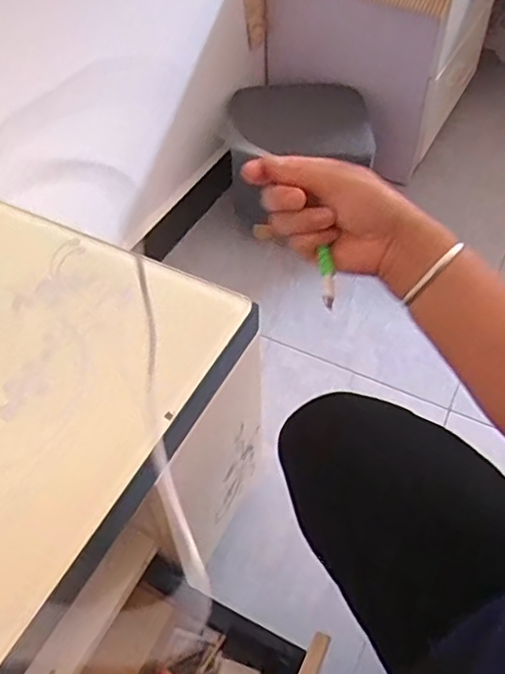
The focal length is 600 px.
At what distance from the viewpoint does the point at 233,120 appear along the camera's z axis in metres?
1.35

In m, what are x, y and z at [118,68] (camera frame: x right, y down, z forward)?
(-0.313, -0.626, 1.368)

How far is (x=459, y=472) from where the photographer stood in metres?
0.56

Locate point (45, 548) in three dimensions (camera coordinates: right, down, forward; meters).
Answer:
(-0.162, 0.165, 0.479)

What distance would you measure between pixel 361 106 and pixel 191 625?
3.428ft

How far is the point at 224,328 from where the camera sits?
1.854ft

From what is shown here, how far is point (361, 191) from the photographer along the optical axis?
1.352 feet

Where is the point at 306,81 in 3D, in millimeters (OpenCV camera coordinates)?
(115, -540, 1236)

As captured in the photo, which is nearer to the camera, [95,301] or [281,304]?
[95,301]

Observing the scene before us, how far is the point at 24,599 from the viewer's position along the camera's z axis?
460 mm

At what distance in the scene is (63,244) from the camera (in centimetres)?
62.6

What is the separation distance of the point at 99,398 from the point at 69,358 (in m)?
0.04

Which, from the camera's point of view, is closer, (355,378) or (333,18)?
(355,378)

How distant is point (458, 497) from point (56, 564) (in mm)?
349

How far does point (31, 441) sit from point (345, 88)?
3.367ft

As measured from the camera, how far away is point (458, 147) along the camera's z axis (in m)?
1.34

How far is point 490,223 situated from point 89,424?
1265 millimetres

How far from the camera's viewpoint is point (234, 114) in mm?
1342

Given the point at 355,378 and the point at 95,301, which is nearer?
the point at 95,301

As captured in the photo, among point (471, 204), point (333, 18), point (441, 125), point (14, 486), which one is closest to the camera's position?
point (14, 486)

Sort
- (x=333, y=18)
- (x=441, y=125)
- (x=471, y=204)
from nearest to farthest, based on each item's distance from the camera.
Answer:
(x=333, y=18) → (x=441, y=125) → (x=471, y=204)

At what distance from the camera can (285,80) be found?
49.23 inches

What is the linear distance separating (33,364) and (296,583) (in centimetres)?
45.9
